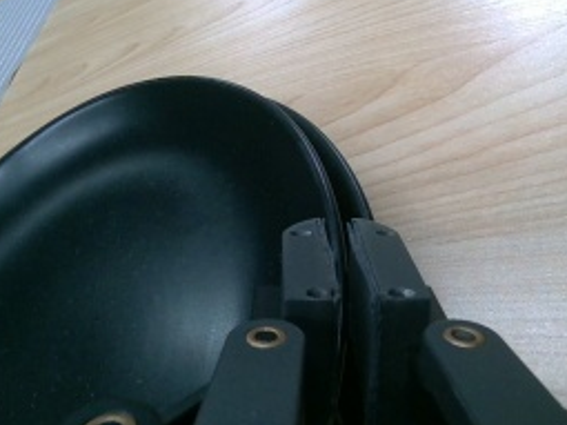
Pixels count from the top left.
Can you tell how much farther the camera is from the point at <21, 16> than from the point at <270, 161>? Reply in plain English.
It's 34.4 centimetres deeper.

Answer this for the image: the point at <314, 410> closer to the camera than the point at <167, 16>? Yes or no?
yes

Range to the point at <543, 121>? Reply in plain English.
Somewhere near 16.0 centimetres.

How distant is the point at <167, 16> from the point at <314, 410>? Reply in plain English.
Looks like 31.9 centimetres.

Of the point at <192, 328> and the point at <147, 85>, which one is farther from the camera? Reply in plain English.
The point at <147, 85> is the more distant one.

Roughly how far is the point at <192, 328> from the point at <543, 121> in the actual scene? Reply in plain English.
13.5 centimetres

